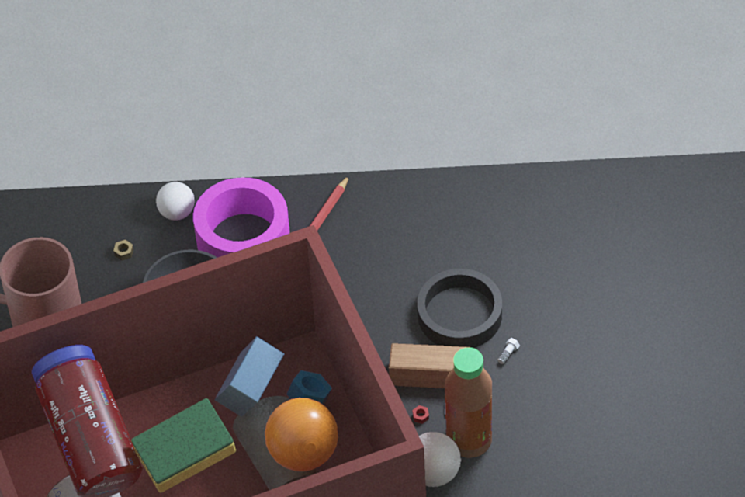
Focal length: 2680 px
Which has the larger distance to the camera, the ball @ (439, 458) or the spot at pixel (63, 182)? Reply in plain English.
From the camera's viewpoint, the farther of the ball @ (439, 458) and the spot at pixel (63, 182) is the spot at pixel (63, 182).
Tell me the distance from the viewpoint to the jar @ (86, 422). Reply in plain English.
In this image, the depth of the jar @ (86, 422) is roughly 2.68 m.
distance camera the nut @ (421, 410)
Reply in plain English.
The camera depth at the nut @ (421, 410) is 2.86 m.
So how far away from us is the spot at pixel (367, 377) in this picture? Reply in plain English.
The spot at pixel (367, 377) sits 2.73 m from the camera.
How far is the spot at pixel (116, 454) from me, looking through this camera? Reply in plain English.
The image puts the spot at pixel (116, 454) at a depth of 2.68 m.
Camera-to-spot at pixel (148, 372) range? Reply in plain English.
The camera is separated from the spot at pixel (148, 372) by 2.87 m.
